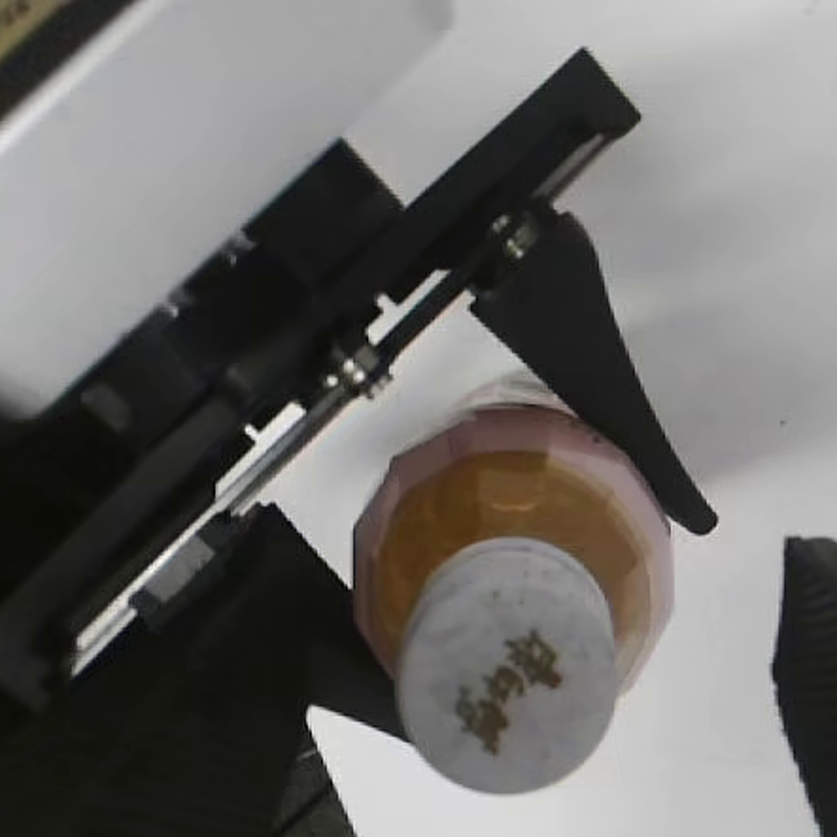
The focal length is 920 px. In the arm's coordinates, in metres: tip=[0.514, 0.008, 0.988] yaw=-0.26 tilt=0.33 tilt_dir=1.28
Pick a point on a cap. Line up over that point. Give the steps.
Cap: pixel (511, 662)
Spot straight below the gripper: (549, 611)
Error right in the image: about -0.005 m
Error up in the image: about -0.006 m
Image right, in the arm's axes = (cos(yaw), sin(yaw)) = (cos(-0.26), sin(-0.26)) = (0.966, -0.257)
Image up, in the arm's axes = (-sin(yaw), cos(yaw)) = (0.257, 0.966)
Move = error right * image right + error up * image up = -0.005 * (0.966, -0.257) + (-0.006) * (0.257, 0.966) = (-0.006, -0.005) m
Goal = tip + move = (0.514, 0.008) + (-0.006, -0.005) = (0.508, 0.003) m
Distance to move = sqrt((-0.006)^2 + (-0.005)^2) = 0.008 m
Lined up to begin with (within 0.02 m)? 0.008 < 0.02, so yes
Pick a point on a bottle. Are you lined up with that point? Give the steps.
Bottle: pixel (499, 511)
Spot straight below the gripper: (549, 611)
Error right in the image: about -0.008 m
Error up in the image: about 0.005 m
Image right, in the arm's axes = (cos(yaw), sin(yaw)) = (cos(-0.26), sin(-0.26)) = (0.966, -0.257)
Image up, in the arm's axes = (-sin(yaw), cos(yaw)) = (0.257, 0.966)
Move = error right * image right + error up * image up = -0.008 * (0.966, -0.257) + 0.005 * (0.257, 0.966) = (-0.006, 0.007) m
Goal = tip + move = (0.514, 0.008) + (-0.006, 0.007) = (0.508, 0.015) m
Distance to move = sqrt((-0.006)^2 + 0.007^2) = 0.009 m
Lined up (within 0.02 m)? 0.009 < 0.02, so yes
